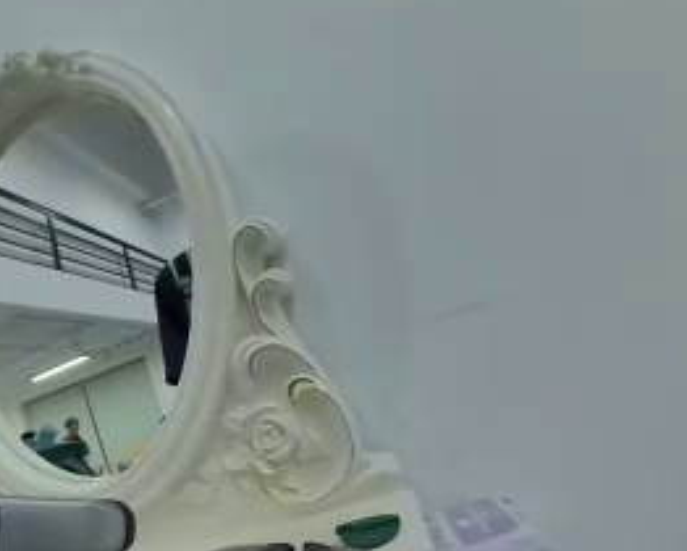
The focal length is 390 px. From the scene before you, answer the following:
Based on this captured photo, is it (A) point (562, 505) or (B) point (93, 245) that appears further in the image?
(B) point (93, 245)

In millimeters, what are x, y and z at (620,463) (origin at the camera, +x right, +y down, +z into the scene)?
(349, 214, 408)

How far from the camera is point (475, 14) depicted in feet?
1.714

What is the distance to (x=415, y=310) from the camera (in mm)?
452

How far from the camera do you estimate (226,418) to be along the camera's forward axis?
40.0 cm

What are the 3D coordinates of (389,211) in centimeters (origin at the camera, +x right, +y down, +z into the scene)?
(5.4, -7.6, 47.3)

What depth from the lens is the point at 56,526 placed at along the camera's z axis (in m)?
0.103

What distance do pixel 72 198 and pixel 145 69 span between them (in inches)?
182.34

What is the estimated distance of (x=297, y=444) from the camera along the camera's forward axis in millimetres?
377

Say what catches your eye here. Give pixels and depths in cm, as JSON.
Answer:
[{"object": "green compact", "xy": [368, 531], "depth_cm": 29.0}]

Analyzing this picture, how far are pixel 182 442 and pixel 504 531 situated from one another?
0.337 meters

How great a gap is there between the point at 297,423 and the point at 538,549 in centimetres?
25.5

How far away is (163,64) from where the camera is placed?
19.77 inches

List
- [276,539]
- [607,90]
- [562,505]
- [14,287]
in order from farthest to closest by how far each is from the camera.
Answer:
[14,287] → [607,90] → [562,505] → [276,539]

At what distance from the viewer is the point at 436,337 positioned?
17.54 inches

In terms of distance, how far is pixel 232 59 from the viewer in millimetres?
505

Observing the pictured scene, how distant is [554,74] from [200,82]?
0.470m
